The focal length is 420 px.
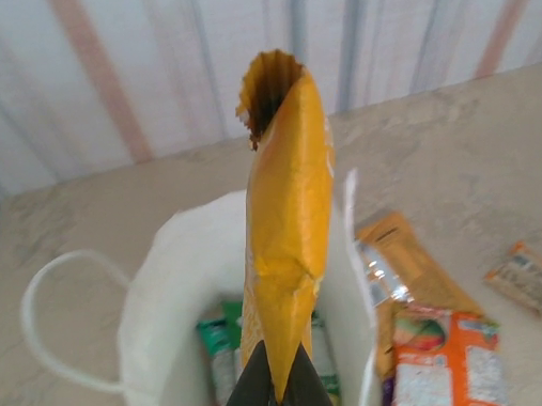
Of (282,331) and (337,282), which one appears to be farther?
(337,282)

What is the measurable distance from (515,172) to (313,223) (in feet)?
2.23

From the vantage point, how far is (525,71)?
2.481 ft

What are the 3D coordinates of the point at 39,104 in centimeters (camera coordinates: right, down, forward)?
(-31.2, -13.3, 56.2)

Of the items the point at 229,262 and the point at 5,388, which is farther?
the point at 5,388

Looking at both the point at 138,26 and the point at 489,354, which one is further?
the point at 138,26

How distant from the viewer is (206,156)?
0.70 meters

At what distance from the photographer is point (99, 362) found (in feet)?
1.74

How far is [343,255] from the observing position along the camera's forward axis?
1.108 feet

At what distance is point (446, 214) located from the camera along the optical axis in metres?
0.61

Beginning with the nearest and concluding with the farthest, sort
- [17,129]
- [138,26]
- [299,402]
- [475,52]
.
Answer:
[299,402] < [138,26] < [17,129] < [475,52]

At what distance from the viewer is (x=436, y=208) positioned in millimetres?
618

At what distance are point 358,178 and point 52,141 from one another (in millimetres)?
465

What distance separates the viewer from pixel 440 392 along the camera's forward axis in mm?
451

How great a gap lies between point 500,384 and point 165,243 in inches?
15.96

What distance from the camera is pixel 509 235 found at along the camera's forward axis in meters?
0.59

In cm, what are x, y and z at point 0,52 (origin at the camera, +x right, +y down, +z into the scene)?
(-31.8, -17.7, 49.3)

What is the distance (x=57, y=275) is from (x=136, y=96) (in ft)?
0.93

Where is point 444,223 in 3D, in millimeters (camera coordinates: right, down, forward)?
(253, 31, 604)

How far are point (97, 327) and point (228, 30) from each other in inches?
16.96

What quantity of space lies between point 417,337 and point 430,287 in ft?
0.22

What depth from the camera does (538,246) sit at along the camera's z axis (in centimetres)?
57.4

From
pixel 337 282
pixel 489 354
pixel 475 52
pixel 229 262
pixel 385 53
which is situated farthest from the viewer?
pixel 475 52
